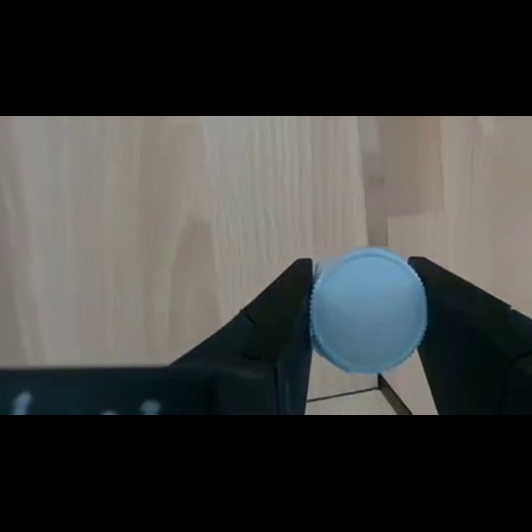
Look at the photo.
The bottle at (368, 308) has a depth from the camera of 8.3 cm.
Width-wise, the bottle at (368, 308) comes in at 2.4 cm.
